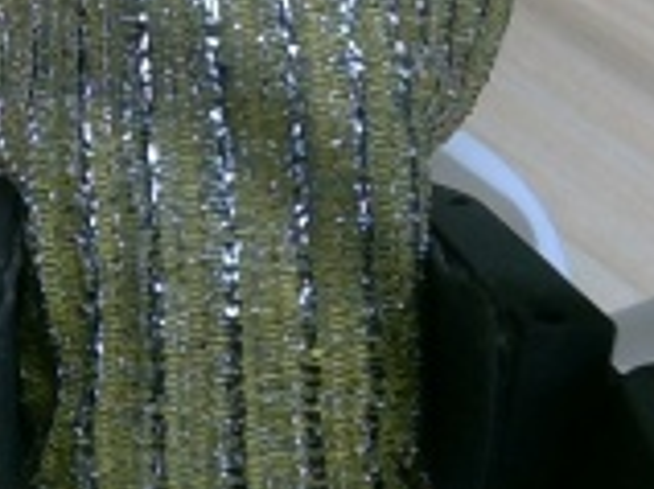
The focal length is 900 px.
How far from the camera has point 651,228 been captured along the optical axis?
8.33 inches

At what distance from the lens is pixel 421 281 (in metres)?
0.087

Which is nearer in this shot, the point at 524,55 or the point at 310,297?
the point at 310,297

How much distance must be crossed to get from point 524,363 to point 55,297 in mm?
40

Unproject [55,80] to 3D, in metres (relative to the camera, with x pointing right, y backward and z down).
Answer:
(-0.024, -0.077, -0.015)

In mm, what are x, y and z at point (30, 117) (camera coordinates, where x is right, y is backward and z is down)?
(-27, -78, -12)

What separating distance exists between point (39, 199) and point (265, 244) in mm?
21

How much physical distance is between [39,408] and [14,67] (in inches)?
1.26

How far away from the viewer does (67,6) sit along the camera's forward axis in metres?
0.075

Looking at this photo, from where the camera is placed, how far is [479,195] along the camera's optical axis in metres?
0.174

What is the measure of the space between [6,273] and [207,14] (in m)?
0.029

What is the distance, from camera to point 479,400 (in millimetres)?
81

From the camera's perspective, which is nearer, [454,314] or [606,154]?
[454,314]

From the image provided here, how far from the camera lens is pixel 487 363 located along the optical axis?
80mm

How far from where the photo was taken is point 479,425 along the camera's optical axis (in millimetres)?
81

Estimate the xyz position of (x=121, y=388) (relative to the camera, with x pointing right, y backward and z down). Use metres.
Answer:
(-0.019, -0.080, 0.013)

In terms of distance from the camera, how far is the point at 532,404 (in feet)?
0.259

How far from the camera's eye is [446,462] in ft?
0.284

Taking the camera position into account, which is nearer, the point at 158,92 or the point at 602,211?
the point at 158,92

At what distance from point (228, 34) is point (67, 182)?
19 millimetres
